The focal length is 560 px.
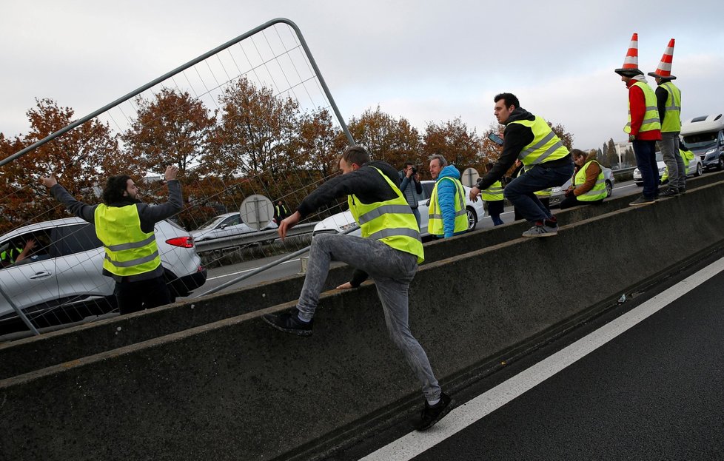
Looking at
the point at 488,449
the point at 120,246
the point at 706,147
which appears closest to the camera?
the point at 488,449

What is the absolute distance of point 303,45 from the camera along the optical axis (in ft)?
17.5

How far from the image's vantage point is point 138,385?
9.00 feet

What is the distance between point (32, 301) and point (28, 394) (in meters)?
3.31

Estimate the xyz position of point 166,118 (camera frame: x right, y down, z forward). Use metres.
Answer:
(-1.80, -1.03, 5.12)

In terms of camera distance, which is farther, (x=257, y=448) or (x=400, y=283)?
(x=400, y=283)

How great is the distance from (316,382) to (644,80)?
23.2ft

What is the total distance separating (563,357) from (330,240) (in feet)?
7.04

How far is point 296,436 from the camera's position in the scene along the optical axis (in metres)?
3.18

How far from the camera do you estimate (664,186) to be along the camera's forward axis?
8.38 metres

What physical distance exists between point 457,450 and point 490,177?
303 centimetres

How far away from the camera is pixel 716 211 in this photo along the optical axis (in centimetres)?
880

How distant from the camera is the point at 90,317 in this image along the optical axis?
5.71m

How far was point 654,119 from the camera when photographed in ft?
25.8

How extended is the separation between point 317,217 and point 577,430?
322cm

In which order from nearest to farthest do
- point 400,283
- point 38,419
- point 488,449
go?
point 38,419 → point 488,449 → point 400,283

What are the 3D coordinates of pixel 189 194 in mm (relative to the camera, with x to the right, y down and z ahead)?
(-1567, -323, 5062)

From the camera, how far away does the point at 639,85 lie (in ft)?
25.9

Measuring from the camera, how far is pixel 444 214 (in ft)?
25.9

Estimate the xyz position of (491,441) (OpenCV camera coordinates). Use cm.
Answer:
(72, 117, 308)

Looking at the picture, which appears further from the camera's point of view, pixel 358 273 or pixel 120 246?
pixel 120 246

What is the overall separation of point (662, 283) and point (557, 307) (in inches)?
77.6

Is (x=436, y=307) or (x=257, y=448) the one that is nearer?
(x=257, y=448)
